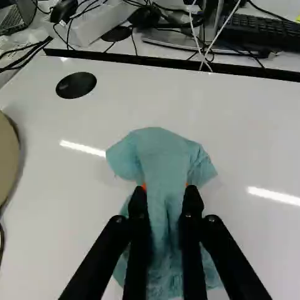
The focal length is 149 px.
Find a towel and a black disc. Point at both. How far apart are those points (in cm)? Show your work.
Towel: at (164, 156), depth: about 15.4 cm
Black disc: at (76, 85), depth: about 31.7 cm
Offset in the image plane: about 24.1 cm
Depth offset = 31.7 - 15.4 = 16.3 cm
Total distance = sqrt(offset in the image plane^2 + depth offset^2) = sqrt(24.1^2 + 16.3^2) = 29.1 cm
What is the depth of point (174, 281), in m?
0.128
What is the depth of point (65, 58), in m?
0.371
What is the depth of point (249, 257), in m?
0.164
